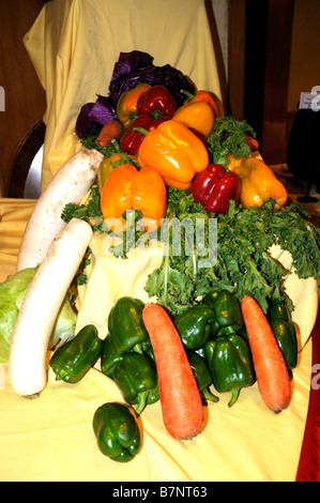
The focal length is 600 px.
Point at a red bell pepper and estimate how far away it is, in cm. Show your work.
Location: (215, 188)
Edge pixels: (193, 180), (238, 197)
Size in the image = sqrt((238 - 193)**2 + (197 - 180)**2) = 48 px
Physical size ~ 8.0 cm
Distance from the camera = focal length * physical size / size in the image = 600 * 8.0 / 48 = 100.0 cm
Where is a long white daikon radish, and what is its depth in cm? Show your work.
Location: (45, 308)
Edge pixels: (17, 392), (77, 218)
Size in the image = sqrt((77 - 17)**2 + (392 - 218)**2) = 184 px
Physical size ~ 28.6 cm
Distance from the camera = focal length * physical size / size in the image = 600 * 28.6 / 184 = 93.3 cm
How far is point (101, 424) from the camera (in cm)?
82.5
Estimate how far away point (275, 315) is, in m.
0.974
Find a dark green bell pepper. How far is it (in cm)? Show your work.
Location: (230, 364)
Edge pixels: (223, 335), (237, 399)
Size in the image = sqrt((237 - 223)**2 + (399 - 335)**2) = 66 px
Physical size ~ 9.8 cm
Distance from the camera = focal length * physical size / size in the image = 600 * 9.8 / 66 = 89.1 cm
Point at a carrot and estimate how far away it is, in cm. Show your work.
Location: (173, 376)
Edge pixels: (154, 304), (189, 437)
Size in the image = sqrt((189 - 154)**2 + (437 - 304)**2) = 138 px
Physical size ~ 19.3 cm
Distance from the camera = focal length * physical size / size in the image = 600 * 19.3 / 138 = 83.9 cm
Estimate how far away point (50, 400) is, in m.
0.905
